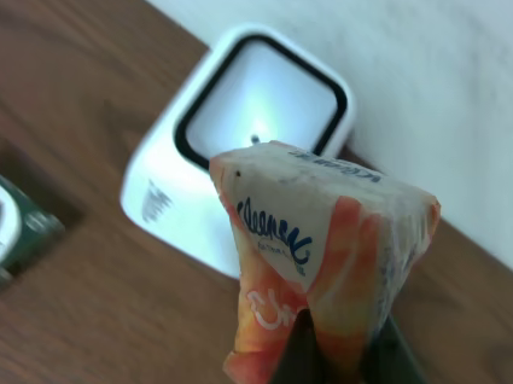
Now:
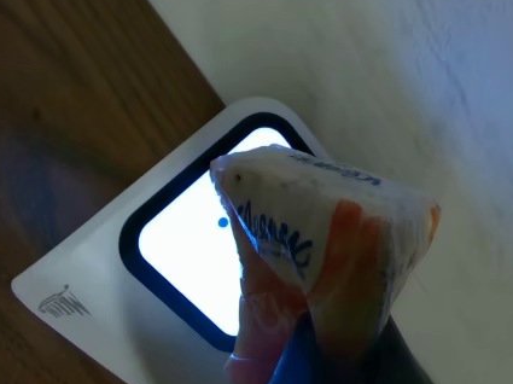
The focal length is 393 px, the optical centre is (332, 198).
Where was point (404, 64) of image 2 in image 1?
out of view
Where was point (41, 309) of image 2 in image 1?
[145, 218]
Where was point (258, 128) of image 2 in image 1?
[249, 46]
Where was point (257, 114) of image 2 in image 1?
[245, 36]
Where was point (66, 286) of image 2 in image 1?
[150, 181]
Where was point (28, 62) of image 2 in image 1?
[94, 73]
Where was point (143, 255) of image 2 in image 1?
[195, 149]
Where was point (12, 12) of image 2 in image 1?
[76, 44]
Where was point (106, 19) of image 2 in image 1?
[136, 32]
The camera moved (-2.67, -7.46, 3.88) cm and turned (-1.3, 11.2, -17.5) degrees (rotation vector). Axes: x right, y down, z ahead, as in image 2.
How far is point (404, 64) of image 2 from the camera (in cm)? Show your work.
Same point in image 1: out of view, so can't triangulate
Depth ≈ 15.9 cm
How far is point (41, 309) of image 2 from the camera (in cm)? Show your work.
Same point in image 1: (145, 218)
Lens distortion: small
Without the rotation = (145, 218) rotated by (1.3, -11.2, 17.5) degrees = (45, 134)
Disparity in y = 134 - 309 = -175 px
Pixels from centre = 134 - 198 = -64 px
Depth = (focal length × move down - pixels from centre × move ahead) / disparity = (393 × (-7.46) - (-64) × 3.88) / (-175) = (-2931.78 - (-248.32)) / (-175) = -2683.46 / (-175) = 15.3 cm
